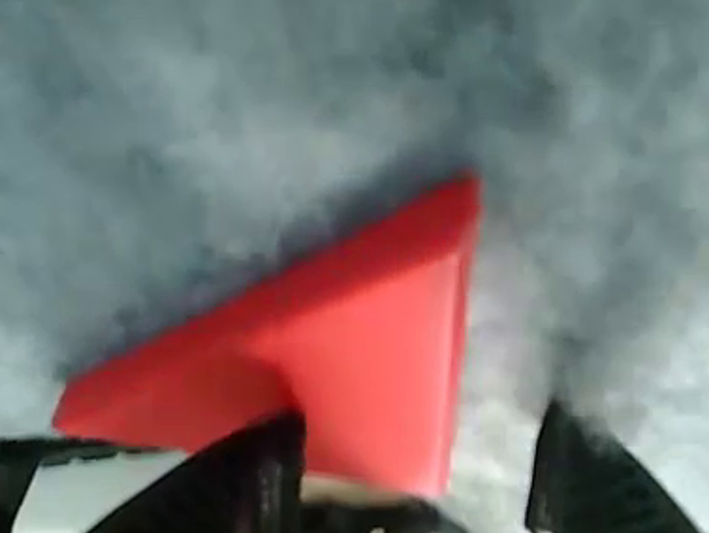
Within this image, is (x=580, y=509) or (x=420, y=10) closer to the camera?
(x=420, y=10)

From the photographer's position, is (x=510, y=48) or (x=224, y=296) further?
(x=224, y=296)

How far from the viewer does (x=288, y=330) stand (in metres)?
0.100

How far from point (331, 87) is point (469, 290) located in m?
0.032

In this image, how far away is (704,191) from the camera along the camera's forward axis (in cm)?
7.7

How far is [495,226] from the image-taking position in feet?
0.284

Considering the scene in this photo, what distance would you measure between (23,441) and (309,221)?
10.3 cm

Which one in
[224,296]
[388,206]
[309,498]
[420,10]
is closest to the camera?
[420,10]

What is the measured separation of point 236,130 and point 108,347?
0.057 m

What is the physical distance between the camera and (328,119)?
3.10 inches

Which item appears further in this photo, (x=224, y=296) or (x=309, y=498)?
(x=309, y=498)

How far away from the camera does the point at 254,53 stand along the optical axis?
7.4 cm

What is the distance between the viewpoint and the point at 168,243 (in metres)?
0.101

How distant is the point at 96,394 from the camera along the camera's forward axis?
13.1cm

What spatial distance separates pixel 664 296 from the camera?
3.55 inches

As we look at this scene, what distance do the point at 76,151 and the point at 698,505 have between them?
0.332ft

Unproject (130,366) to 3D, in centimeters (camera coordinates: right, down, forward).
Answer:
(-3.3, 1.5, 12.5)

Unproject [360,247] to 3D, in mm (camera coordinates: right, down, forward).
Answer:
(1, -2, 91)

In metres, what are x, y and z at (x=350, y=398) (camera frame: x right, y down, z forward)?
(0.000, 0.017, 0.111)

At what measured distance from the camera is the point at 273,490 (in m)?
0.110

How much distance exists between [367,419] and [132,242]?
0.039m

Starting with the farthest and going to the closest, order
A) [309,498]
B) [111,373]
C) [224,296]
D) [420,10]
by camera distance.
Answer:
[309,498] → [111,373] → [224,296] → [420,10]
